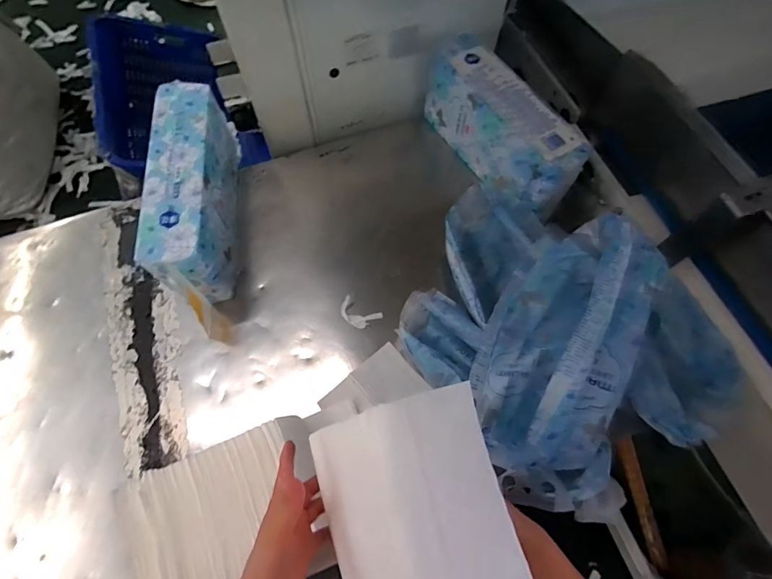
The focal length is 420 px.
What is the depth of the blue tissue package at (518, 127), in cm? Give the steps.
Edges: (431, 66), (569, 188)
True size ≈ 33.3 cm
Size in pixels = √((569 - 431)² + (188 - 66)²) = 184 px
Depth = focal length · true size / size in pixels = 420 · 33.3 / 184 = 76.0 cm
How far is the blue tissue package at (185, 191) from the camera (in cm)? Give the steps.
Edges: (208, 85), (184, 277)
True size ≈ 32.9 cm
Size in pixels = √((208 - 184)² + (277 - 85)²) = 193 px
Depth = focal length · true size / size in pixels = 420 · 32.9 / 193 = 71.6 cm
